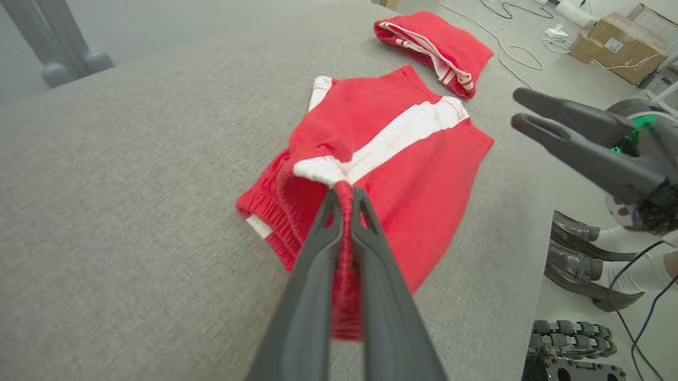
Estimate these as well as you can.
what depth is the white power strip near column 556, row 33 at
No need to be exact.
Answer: Roughly 197 cm.
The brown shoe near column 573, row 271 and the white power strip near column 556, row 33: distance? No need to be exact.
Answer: Estimated: 228 cm.
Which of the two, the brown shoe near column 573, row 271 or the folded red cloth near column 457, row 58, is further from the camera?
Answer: That would be the brown shoe.
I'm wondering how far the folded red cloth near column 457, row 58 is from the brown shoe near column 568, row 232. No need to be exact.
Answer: Close to 63 cm.
